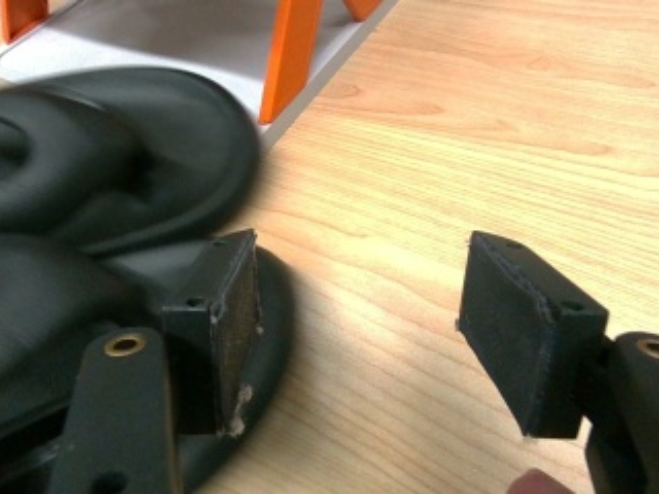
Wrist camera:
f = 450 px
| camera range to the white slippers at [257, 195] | Not in the image. |
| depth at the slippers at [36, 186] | 7.3 inches. |
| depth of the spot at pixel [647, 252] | 7.3 inches. |
